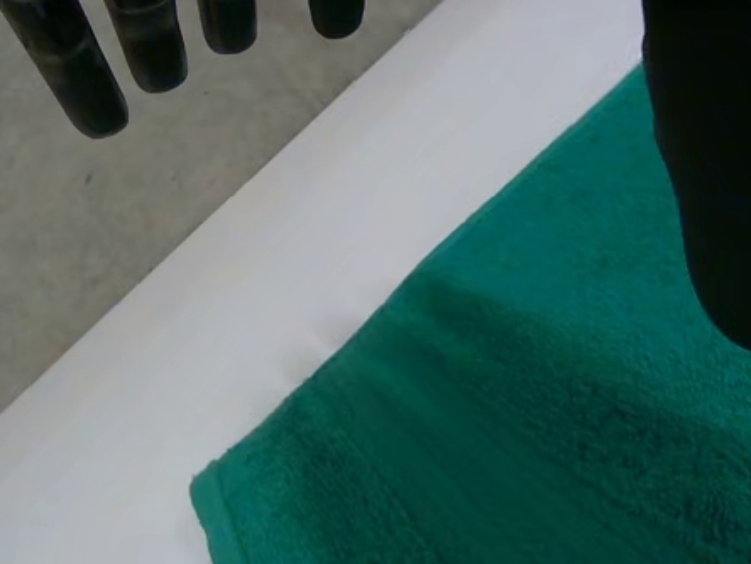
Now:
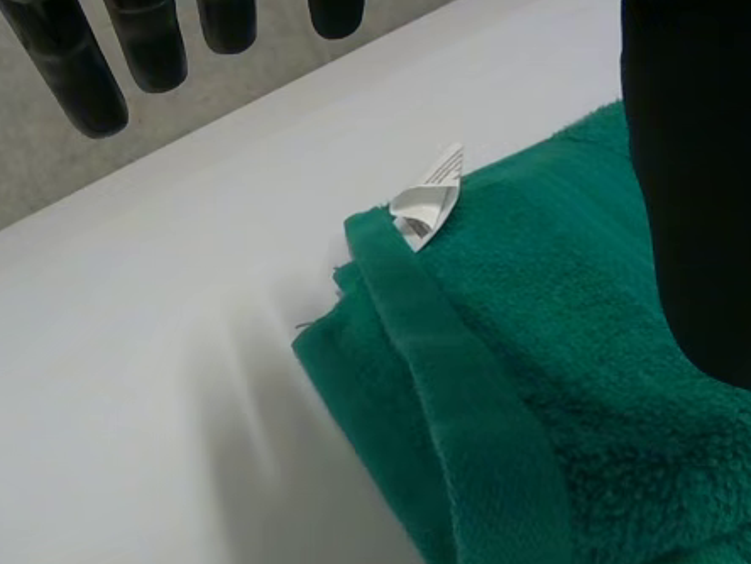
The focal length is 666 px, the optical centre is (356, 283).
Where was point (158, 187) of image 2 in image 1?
[198, 281]
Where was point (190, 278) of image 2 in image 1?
[291, 356]
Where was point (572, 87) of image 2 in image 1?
[614, 47]
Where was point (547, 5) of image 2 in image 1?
out of view
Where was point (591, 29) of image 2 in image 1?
out of view
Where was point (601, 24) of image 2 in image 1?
out of view
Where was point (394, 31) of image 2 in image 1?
[377, 65]
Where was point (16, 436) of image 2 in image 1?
out of view
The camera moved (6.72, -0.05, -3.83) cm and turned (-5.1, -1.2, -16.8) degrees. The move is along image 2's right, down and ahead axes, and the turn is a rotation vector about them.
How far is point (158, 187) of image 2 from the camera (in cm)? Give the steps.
Match in image 1: (198, 281)
Lens distortion: small
With the camera's turn undone = (198, 281) rotated by (5.1, 1.2, 16.8) degrees = (227, 179)
Parallax in x = 227 − 158 = 69 px
Pixels from centre = 227 − 356 = -129 px
Depth = (focal length × move right − pixels from centre × move ahead) / parallax = (666 × 6.72 − (-129) × (-3.83)) / 69 = (4475.52 − 494.07) / 69 = 3981.45 / 69 = 57.7 cm
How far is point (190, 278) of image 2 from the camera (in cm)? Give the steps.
Match in image 1: (291, 356)
Lens distortion: small
With the camera's turn undone = (291, 356) rotated by (5.1, 1.2, 16.8) degrees = (296, 277)
Parallax in x = 296 − 190 = 106 px
Pixels from centre = 296 − 356 = -60 px
Depth = (focal length × move right − pixels from centre × move ahead) / parallax = (666 × 6.72 − (-60) × (-3.83)) / 106 = (4475.52 − 229.8) / 106 = 4245.72 / 106 = 40.1 cm
